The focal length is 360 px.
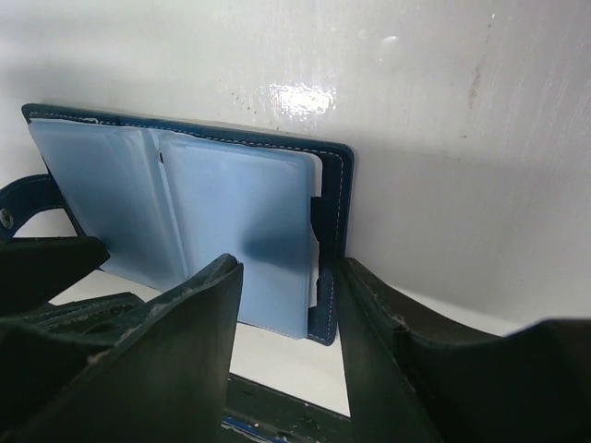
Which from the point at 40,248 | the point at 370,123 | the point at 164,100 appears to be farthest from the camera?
the point at 40,248

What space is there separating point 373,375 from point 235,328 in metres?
0.07

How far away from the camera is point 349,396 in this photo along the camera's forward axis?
0.398 feet

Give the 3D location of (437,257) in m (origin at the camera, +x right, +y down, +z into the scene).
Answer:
(0.053, 0.014, 0.133)

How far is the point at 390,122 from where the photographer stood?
114 millimetres

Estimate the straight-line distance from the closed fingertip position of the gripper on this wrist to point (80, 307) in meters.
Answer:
0.09

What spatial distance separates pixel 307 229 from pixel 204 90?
6.4 cm

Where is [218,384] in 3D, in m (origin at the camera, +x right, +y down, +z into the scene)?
(-0.023, 0.050, 0.110)

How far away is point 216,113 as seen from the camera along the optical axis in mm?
136

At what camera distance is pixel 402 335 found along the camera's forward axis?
0.07 meters

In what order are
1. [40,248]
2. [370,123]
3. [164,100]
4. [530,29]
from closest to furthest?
[530,29], [370,123], [164,100], [40,248]

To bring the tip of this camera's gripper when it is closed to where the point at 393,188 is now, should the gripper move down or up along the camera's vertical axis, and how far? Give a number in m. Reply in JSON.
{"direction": "up", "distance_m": 0.029}

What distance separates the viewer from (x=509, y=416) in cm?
3.8

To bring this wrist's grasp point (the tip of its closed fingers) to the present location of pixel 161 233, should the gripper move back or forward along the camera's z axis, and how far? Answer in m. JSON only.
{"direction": "forward", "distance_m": 0.025}

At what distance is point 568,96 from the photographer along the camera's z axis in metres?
0.09

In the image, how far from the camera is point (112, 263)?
0.21 meters

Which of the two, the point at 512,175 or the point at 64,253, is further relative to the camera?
the point at 64,253

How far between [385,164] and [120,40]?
10.9 centimetres

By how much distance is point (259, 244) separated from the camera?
153 mm

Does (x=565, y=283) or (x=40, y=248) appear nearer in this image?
(x=565, y=283)

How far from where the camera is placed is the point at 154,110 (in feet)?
0.48

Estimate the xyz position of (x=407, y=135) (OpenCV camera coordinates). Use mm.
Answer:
(36, -26, 114)

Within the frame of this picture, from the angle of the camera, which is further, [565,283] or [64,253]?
[64,253]

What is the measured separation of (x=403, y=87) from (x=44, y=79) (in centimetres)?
15.4

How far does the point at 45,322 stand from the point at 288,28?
13.9 centimetres

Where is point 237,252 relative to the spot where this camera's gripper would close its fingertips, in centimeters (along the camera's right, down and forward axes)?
(-2.2, -0.4, 1.2)
